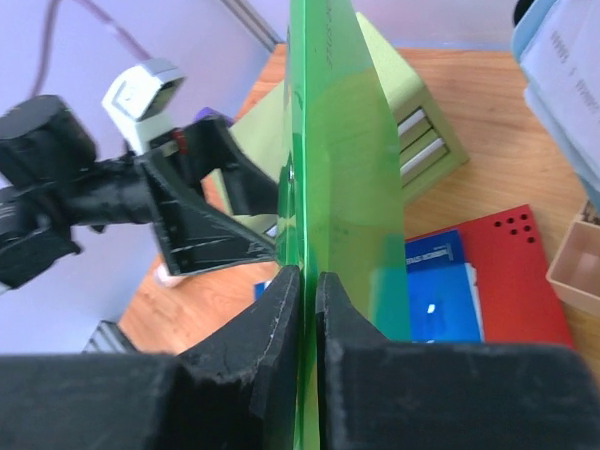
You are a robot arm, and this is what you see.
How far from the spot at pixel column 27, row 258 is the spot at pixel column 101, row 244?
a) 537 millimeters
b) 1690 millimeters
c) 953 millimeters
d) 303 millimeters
a
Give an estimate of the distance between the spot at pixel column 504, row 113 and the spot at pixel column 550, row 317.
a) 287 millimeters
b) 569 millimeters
a
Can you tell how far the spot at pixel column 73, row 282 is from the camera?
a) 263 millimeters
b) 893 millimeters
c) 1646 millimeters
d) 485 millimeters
b
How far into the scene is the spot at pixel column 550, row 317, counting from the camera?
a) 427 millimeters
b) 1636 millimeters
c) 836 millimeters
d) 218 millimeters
a
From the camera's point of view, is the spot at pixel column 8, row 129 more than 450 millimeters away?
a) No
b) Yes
a
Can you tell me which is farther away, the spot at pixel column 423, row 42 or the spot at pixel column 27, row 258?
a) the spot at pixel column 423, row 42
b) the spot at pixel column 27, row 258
a
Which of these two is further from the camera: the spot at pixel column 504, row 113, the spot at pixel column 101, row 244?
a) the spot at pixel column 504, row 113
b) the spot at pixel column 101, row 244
b
